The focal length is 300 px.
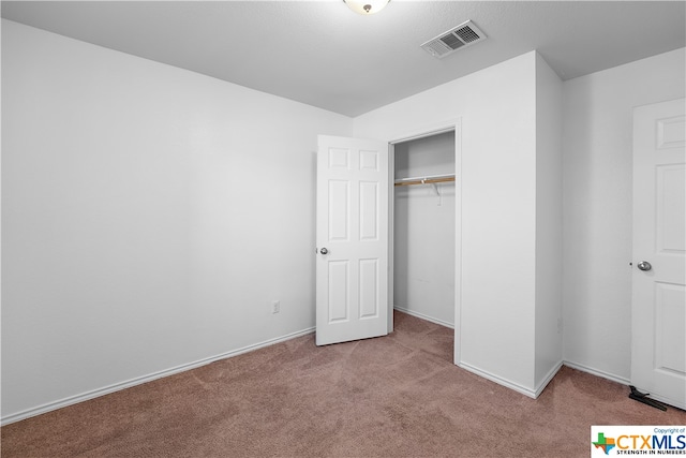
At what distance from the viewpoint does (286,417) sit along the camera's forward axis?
1.88 m

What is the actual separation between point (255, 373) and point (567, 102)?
3.49 metres

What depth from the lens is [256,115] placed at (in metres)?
2.86

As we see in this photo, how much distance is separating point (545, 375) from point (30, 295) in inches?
142

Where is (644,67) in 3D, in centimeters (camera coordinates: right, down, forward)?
(224, -120, 221)

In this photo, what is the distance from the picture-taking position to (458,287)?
2596 mm

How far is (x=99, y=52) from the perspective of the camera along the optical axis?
2098 millimetres

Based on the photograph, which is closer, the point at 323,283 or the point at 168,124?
the point at 168,124

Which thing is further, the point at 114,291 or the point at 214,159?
the point at 214,159

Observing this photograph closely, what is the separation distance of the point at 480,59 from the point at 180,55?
7.43 feet

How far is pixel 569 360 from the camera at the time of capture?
2568 mm

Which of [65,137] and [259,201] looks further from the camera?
[259,201]

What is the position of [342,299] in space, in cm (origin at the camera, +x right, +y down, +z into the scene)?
(-1, 73, 305)

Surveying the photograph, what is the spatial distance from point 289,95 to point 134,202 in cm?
171

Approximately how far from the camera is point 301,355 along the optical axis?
273 cm

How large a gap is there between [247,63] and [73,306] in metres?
2.15

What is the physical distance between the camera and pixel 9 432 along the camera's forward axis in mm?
1742

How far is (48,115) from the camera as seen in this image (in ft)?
6.35

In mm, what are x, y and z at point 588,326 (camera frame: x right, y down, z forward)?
(2046, 811, 2477)

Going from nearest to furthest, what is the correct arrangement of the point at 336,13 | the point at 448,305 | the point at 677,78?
the point at 336,13, the point at 677,78, the point at 448,305

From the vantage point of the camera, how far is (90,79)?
2.07m

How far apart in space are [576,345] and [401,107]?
2.68 meters

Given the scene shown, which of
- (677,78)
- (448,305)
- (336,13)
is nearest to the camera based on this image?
(336,13)
